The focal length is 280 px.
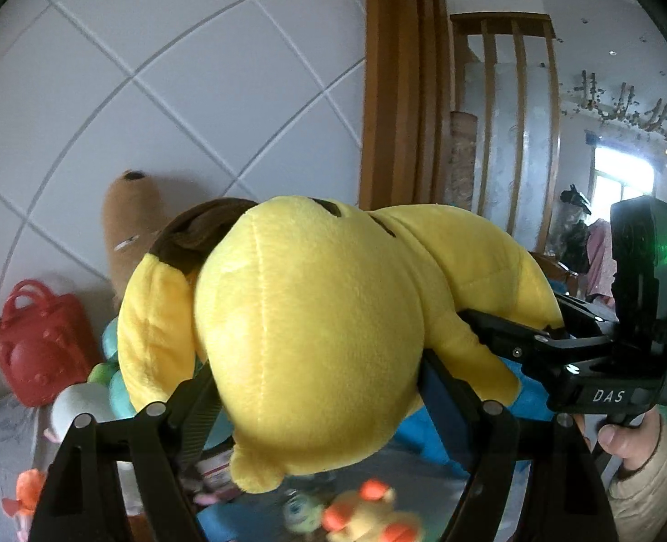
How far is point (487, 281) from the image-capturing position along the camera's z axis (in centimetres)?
13.5

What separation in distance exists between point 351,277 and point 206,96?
2.412 feet

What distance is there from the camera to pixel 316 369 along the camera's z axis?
7.9cm

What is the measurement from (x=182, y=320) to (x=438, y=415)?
11.4cm

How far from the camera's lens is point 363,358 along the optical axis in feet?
0.276

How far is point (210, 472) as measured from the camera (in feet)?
1.021

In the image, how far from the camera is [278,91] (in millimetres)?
689

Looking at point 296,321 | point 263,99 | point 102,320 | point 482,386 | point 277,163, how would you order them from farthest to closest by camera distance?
point 277,163 > point 263,99 > point 102,320 > point 482,386 > point 296,321

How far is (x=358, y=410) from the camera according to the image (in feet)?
0.264

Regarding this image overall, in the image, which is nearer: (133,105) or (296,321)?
(296,321)

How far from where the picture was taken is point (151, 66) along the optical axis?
0.430 meters

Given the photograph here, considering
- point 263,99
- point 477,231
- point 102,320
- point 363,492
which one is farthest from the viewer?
point 263,99

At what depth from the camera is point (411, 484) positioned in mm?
372

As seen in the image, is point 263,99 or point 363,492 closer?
point 363,492

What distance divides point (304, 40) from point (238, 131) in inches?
15.51

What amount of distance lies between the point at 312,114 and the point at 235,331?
0.881 m

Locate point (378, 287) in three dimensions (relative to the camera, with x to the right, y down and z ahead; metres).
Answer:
(0.015, 0.005, 0.092)

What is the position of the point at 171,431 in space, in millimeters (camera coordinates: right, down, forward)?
(-47, 47, 62)

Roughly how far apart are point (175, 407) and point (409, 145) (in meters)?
1.044

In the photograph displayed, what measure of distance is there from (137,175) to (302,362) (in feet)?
1.938

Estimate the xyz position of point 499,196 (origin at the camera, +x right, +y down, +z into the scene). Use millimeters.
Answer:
(995, -449, 1417)

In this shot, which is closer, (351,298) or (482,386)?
(351,298)

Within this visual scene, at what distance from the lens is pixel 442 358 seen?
11.0cm
